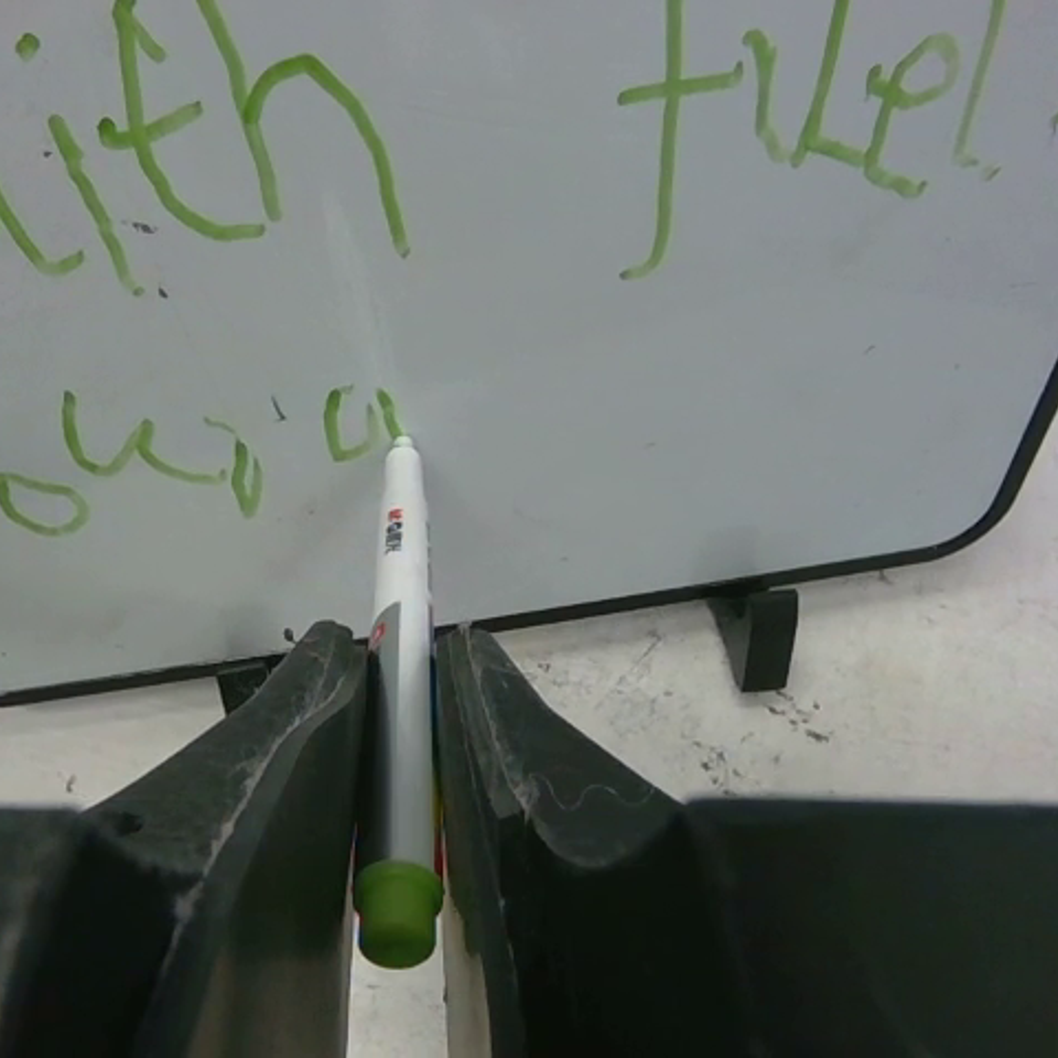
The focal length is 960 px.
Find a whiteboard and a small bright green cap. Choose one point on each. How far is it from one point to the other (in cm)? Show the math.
Whiteboard: at (668, 247), depth ~ 19.2 cm
Small bright green cap: at (395, 887), depth ~ 9.5 cm
Offset across the image ~ 10.6 cm
Depth offset = 19.2 - 9.5 = 9.7 cm
Distance = sqrt(offset across the image**2 + depth offset**2) = sqrt(10.6**2 + 9.7**2) = 14.4 cm
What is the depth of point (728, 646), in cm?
26.9
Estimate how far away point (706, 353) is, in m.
0.209
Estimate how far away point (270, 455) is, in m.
0.215
